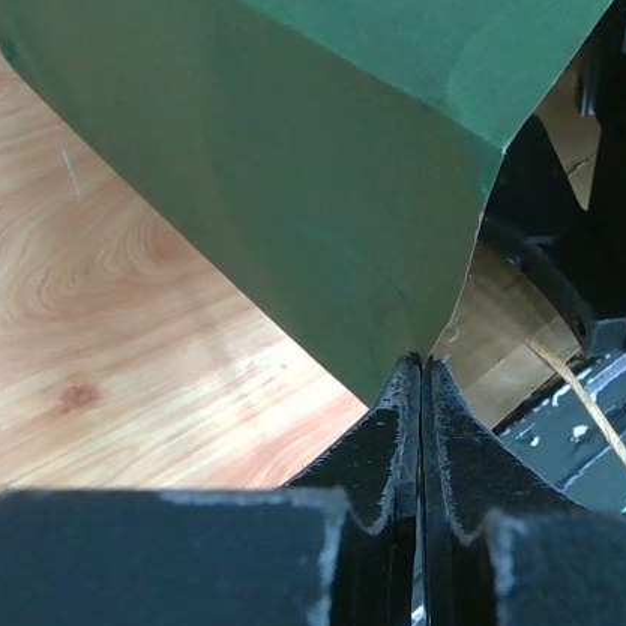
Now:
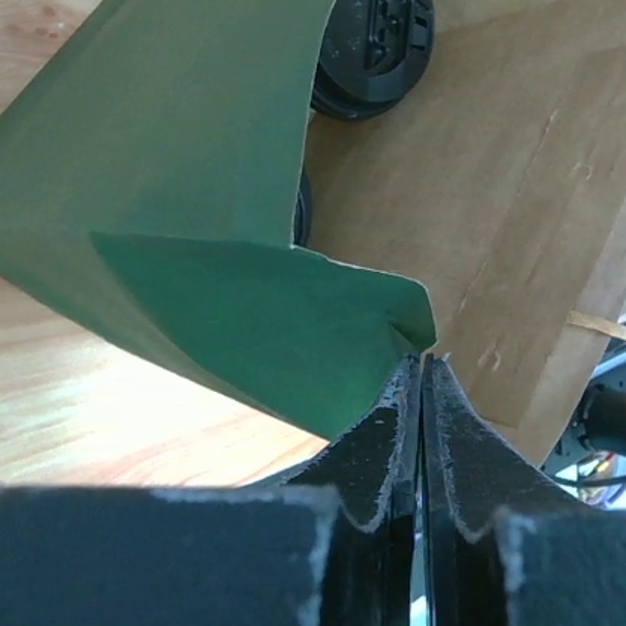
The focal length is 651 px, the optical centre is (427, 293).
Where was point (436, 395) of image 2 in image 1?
on the gripper
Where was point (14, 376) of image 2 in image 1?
[131, 394]
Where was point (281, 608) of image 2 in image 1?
on the gripper
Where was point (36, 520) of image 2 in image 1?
on the gripper
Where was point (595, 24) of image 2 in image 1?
out of view
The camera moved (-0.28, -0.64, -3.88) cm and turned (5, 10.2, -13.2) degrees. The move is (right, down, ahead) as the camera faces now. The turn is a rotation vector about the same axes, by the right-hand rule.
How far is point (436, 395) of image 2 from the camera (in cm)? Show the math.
In image 1: it moves with the camera, so can't triangulate
Depth by eye ≈ 11.6 cm
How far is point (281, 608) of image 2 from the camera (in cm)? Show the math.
In image 1: it moves with the camera, so can't triangulate
Depth by eye ≈ 3.0 cm
